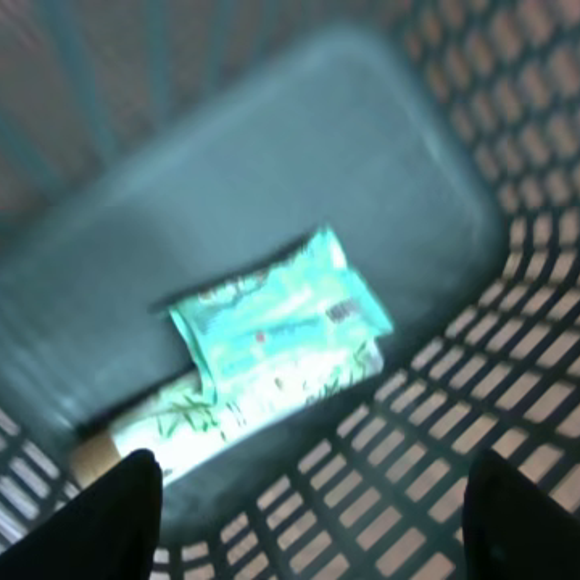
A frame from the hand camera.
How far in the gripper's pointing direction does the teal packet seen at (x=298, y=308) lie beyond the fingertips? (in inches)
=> Something like 9.5 in.
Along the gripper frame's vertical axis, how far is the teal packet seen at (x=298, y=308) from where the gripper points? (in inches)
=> You'd move 3.7 in down.
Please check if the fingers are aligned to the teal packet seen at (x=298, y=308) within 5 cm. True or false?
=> false
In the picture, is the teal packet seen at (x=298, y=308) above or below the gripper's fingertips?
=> In the picture, the teal packet seen at (x=298, y=308) is above the gripper's fingertips.
